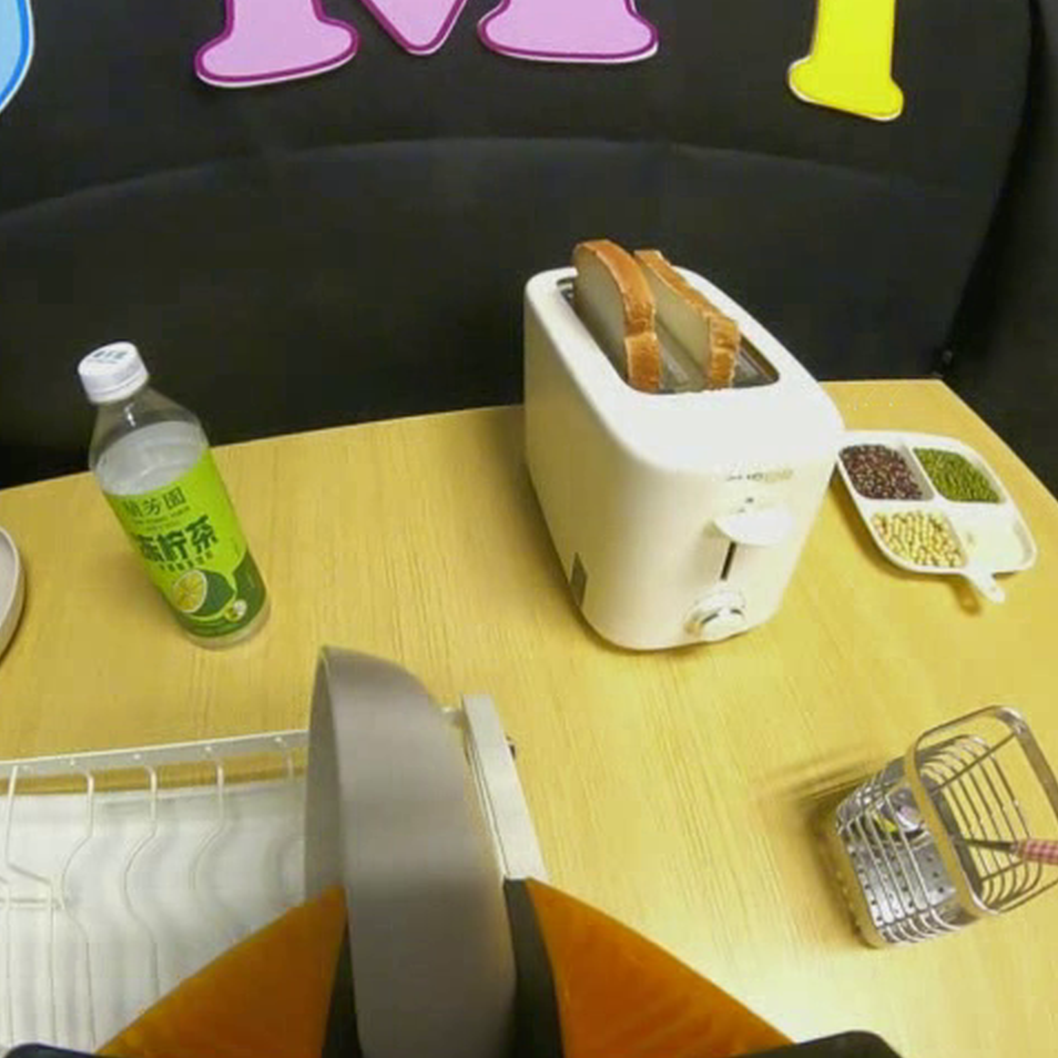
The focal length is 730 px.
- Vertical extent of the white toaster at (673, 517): 0.172 meters
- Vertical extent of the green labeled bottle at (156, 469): 0.215 meters
